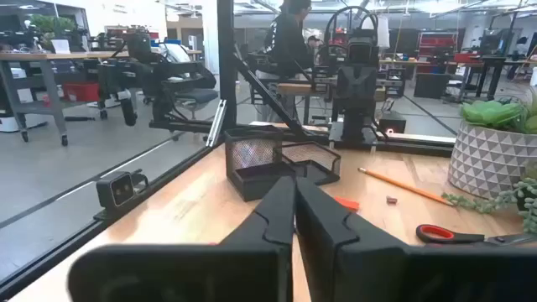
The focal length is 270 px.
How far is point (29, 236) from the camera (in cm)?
163.1
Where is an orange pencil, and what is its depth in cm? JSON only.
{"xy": [418, 191], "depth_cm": 50.3}
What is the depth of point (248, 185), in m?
0.461
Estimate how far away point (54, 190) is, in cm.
211.7
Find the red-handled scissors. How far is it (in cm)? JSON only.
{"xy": [446, 237], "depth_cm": 37.9}
